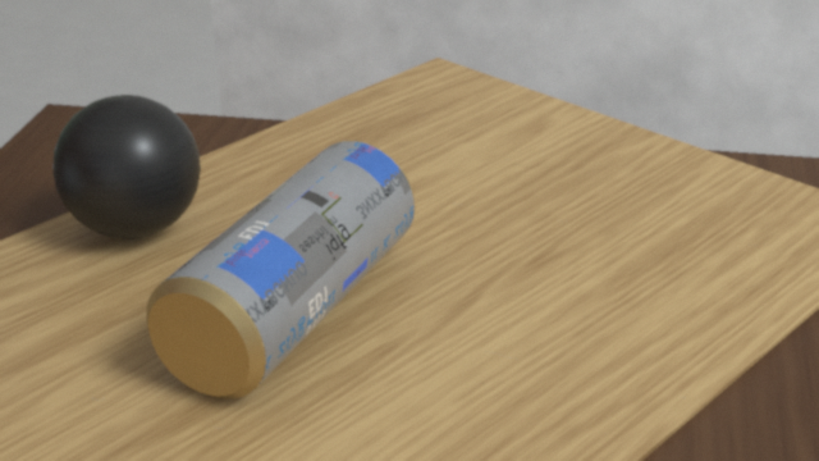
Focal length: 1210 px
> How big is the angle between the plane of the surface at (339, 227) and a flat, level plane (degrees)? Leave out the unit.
50
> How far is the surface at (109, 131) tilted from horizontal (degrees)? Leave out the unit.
35
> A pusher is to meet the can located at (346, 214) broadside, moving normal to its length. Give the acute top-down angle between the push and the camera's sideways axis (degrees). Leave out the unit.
27
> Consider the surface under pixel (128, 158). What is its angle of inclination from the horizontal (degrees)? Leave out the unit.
57
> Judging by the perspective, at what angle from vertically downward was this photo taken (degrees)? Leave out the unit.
60
